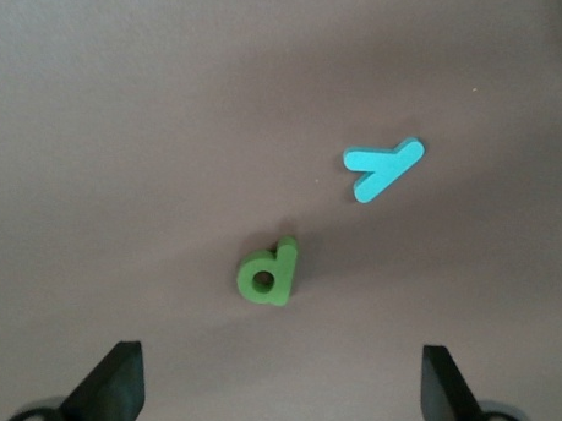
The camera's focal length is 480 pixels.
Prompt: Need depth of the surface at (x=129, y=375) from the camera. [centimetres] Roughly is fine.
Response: I'd estimate 15 centimetres.

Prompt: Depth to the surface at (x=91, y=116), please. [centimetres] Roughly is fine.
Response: About 20 centimetres.

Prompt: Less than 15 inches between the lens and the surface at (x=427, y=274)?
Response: yep

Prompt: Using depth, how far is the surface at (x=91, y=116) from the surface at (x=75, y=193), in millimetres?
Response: Straight line: 36 millimetres.

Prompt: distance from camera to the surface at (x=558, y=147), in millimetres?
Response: The depth is 193 millimetres.

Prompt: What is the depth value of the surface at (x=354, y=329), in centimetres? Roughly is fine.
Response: Somewhere near 23 centimetres.

